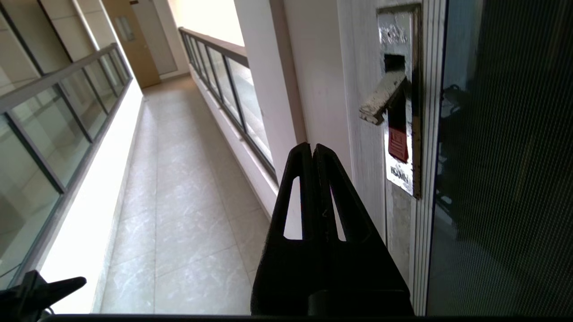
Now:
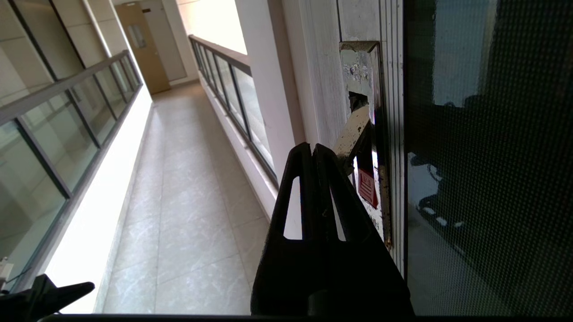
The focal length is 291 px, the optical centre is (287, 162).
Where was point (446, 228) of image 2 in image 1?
[451, 203]
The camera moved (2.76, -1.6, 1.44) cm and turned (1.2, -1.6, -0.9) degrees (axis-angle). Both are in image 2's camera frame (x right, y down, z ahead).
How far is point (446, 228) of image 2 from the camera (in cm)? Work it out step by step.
In image 1: (451, 203)
Lens distortion: small
Corrected for the turn = (451, 203) rotated by (-1.2, 1.6, 0.9) degrees = (462, 213)
Shift in x = 462 - 446 = 16 px
Pixels from centre = 462 - 287 = 175 px
Depth = (focal length * move right - pixels from centre * move ahead) / shift = (291 * 2.76 - 175 * 1.44) / 16 = (803.16 - 252) / 16 = 551.16 / 16 = 34.4 cm
